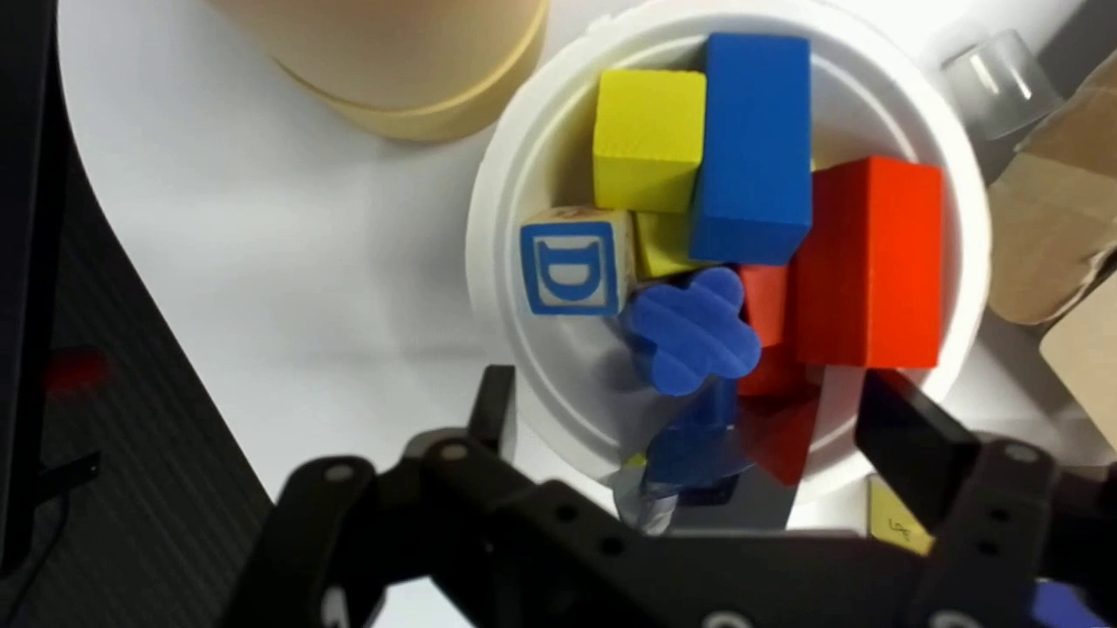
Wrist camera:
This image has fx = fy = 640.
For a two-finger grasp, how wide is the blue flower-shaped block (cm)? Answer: 3cm
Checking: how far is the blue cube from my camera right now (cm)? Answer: 17cm
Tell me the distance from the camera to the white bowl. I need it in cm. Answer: 18cm
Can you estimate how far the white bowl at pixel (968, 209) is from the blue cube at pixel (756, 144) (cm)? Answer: 7cm
